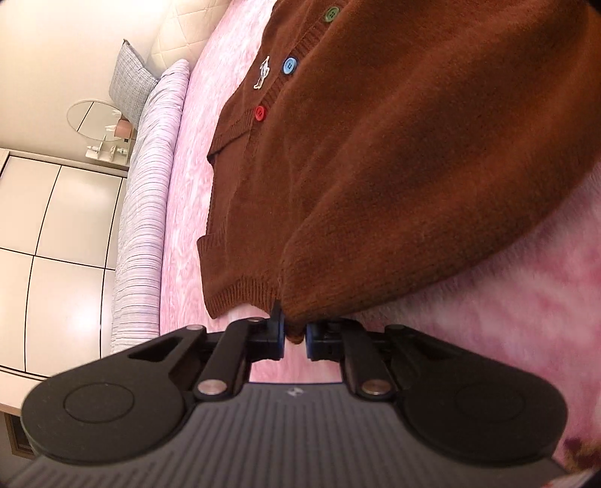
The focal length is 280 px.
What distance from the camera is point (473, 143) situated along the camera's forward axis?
0.08 meters

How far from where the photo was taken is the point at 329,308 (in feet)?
0.36

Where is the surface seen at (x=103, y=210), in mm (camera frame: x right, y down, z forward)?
(-1639, -245, 1972)

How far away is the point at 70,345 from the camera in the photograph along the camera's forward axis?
4.645 ft

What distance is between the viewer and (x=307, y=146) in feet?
0.61

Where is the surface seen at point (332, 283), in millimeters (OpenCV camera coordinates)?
(16, 18, 114)

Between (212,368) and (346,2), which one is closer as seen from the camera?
(212,368)

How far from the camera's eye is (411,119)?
3.81 inches

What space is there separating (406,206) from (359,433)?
0.265ft

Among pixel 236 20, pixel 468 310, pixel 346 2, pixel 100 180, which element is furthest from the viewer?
pixel 100 180

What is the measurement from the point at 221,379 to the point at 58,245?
2410mm

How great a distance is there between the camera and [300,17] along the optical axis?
0.792ft

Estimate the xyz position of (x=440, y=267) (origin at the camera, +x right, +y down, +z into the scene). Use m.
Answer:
(0.049, 0.010, 0.084)

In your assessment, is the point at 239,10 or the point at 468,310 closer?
the point at 468,310

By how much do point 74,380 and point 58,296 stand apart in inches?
89.21

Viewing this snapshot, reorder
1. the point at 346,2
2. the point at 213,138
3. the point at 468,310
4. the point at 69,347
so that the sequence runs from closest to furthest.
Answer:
1. the point at 468,310
2. the point at 346,2
3. the point at 213,138
4. the point at 69,347

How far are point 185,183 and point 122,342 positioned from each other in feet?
1.64

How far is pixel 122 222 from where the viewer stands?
91.3cm

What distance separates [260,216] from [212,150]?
0.899 feet

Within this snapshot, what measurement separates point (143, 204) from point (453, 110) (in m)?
0.91

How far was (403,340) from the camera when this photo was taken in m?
0.08

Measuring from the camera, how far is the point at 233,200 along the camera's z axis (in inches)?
11.75

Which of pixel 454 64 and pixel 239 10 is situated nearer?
pixel 454 64
